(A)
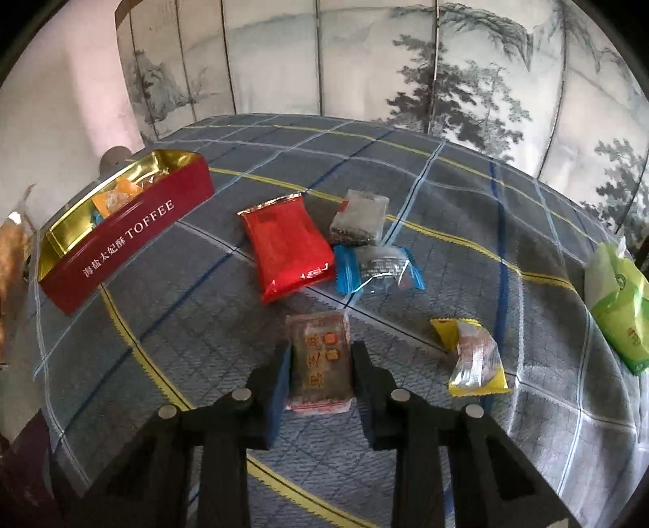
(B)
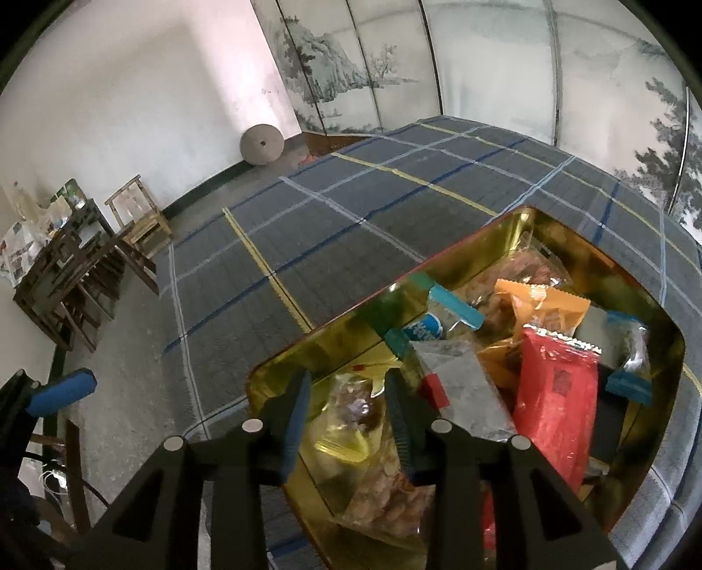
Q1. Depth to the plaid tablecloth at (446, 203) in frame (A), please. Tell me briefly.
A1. That's 23.5 cm.

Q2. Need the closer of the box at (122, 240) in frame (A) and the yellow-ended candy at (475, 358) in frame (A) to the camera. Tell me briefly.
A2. The yellow-ended candy, by the look of it.

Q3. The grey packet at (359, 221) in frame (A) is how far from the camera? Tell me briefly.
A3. 17.3 cm.

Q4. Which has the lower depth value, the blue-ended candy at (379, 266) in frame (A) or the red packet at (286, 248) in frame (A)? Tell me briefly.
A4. The blue-ended candy is the nearer one.

